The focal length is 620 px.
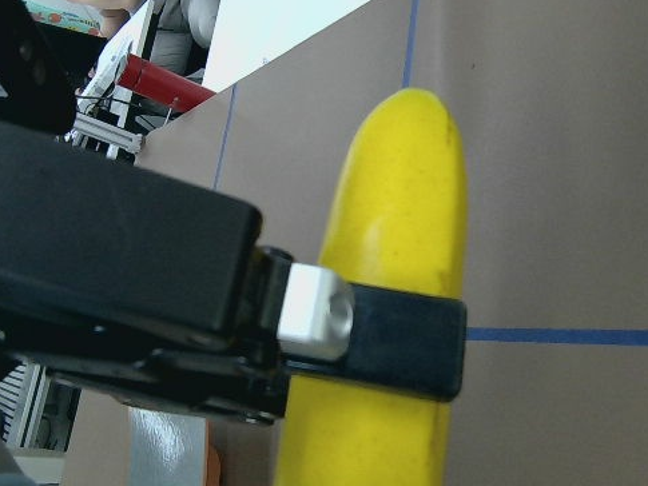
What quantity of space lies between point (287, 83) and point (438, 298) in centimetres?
75.0

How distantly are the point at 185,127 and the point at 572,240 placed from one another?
0.82 m

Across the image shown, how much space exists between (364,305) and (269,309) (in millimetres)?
22

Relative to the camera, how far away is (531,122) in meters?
0.51

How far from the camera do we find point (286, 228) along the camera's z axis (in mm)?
751

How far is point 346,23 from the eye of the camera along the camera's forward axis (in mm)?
764

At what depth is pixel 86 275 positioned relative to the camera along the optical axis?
0.380ft

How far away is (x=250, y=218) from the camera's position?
0.404 ft

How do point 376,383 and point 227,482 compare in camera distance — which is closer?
point 376,383

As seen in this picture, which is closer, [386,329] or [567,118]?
[386,329]

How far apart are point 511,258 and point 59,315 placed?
413mm

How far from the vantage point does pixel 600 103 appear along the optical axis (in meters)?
0.46

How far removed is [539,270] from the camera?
46.5 centimetres

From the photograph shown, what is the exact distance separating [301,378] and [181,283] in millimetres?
40

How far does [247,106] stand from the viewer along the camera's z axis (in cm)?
92.7

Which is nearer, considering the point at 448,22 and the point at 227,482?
the point at 448,22

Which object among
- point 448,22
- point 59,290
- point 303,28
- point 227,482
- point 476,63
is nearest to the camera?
point 59,290

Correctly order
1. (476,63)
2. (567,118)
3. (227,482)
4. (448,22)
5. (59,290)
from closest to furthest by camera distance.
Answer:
(59,290) → (567,118) → (476,63) → (448,22) → (227,482)

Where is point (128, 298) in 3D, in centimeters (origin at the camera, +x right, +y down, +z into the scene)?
(-3.7, 1.1, 11.5)

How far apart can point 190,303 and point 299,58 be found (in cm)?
76.8

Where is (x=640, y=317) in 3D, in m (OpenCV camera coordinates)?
(0.199, 0.046, 0.399)

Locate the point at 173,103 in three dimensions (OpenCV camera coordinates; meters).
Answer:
(-0.291, -0.269, 1.167)

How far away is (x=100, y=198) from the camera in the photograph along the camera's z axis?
12.0 cm
